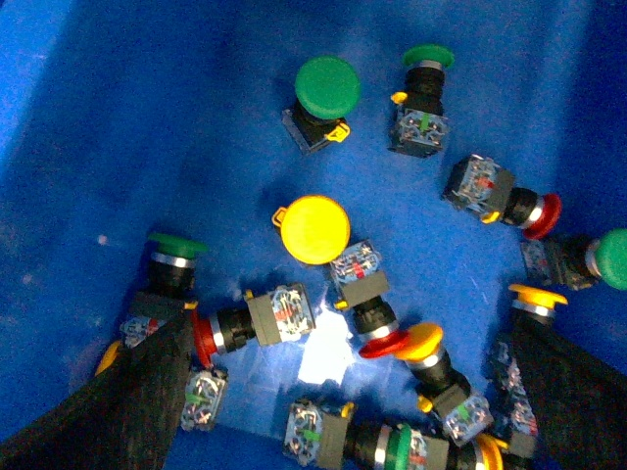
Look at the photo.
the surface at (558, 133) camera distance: 0.337 meters
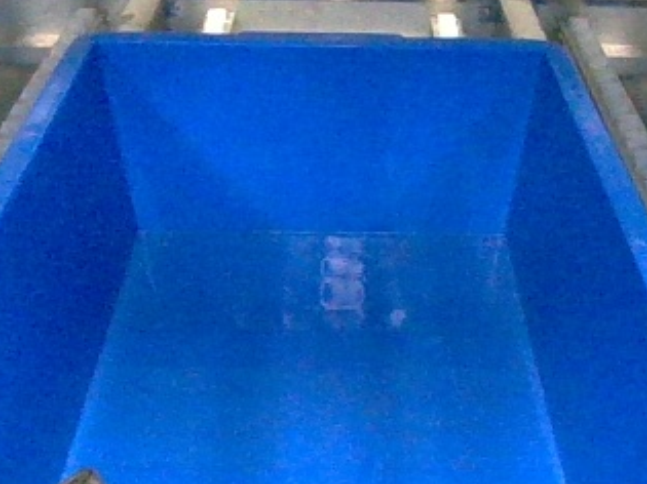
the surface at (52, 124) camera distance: 0.532 meters
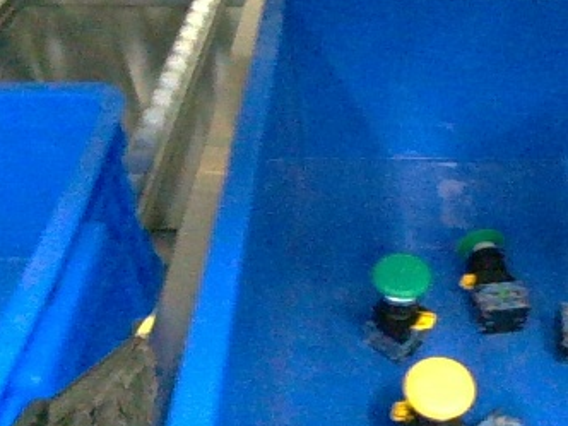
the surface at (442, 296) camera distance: 0.507 meters
